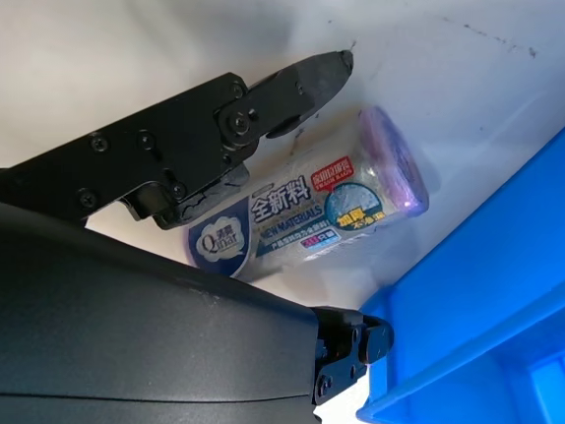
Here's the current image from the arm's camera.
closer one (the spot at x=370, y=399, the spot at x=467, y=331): The spot at x=467, y=331.
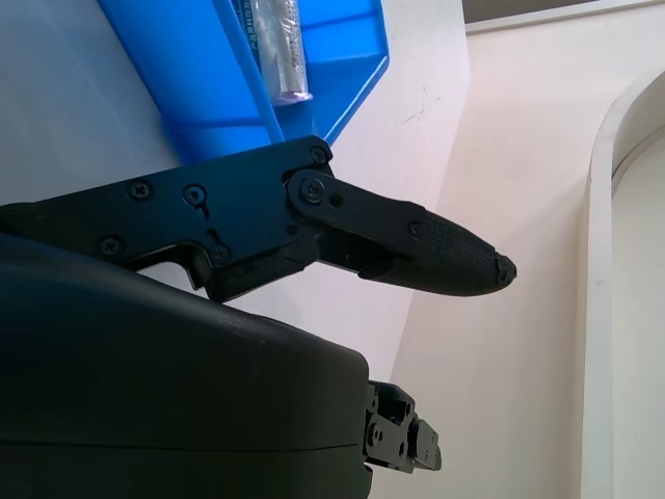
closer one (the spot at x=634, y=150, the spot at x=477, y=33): The spot at x=634, y=150.
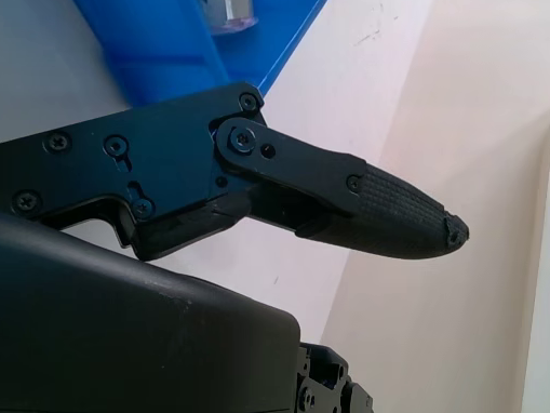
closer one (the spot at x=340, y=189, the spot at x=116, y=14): The spot at x=340, y=189.
